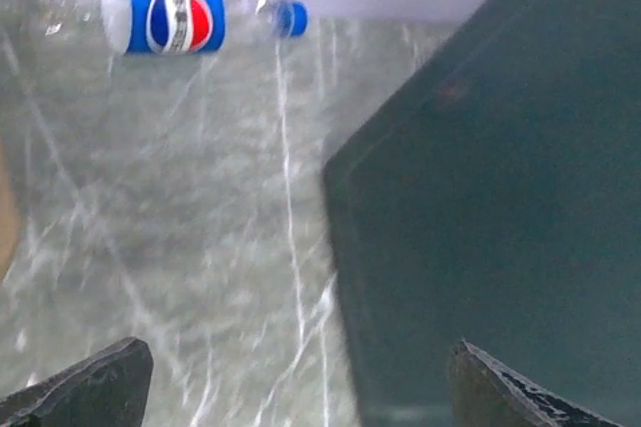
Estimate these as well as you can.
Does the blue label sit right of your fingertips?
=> no
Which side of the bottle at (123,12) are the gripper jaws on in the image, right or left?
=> right
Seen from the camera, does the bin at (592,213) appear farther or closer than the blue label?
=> closer
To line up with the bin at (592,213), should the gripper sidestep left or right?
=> right
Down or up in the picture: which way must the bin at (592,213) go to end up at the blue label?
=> up
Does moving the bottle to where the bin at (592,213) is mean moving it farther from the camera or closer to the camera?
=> closer
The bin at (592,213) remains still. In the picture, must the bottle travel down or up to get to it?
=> down
